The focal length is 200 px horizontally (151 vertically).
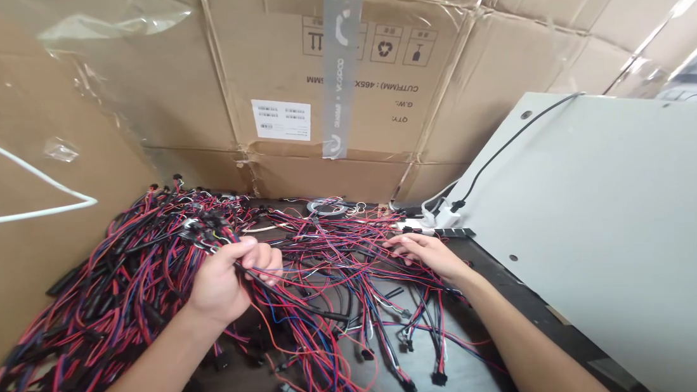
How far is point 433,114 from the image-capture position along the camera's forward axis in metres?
0.384

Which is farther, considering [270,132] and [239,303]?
[270,132]

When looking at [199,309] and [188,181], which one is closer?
[199,309]

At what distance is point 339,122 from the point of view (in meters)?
0.378

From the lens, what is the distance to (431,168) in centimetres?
47.5

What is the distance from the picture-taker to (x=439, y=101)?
0.369 m

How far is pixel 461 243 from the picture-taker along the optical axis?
0.456 metres

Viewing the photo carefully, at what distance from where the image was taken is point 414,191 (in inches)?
20.59

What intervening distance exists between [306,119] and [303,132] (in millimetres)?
29

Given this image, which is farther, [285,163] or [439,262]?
[285,163]

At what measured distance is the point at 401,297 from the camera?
0.313m

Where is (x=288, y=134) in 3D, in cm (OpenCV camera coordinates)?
(-11.6, -15.7, 39.2)

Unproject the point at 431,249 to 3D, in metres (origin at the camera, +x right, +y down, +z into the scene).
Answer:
(0.132, 0.114, 0.319)

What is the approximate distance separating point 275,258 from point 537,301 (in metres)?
0.440

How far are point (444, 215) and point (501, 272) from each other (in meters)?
0.175

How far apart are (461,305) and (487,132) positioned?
1.447 feet

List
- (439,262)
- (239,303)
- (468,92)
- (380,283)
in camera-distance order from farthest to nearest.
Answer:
(468,92)
(380,283)
(439,262)
(239,303)

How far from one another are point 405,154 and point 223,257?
39.6 cm

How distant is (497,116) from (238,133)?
1.658ft

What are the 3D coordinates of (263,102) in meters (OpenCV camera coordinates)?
(-0.146, -0.211, 0.350)

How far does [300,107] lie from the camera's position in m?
0.358

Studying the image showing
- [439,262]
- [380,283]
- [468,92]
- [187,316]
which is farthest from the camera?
[468,92]

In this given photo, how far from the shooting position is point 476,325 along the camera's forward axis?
0.293m
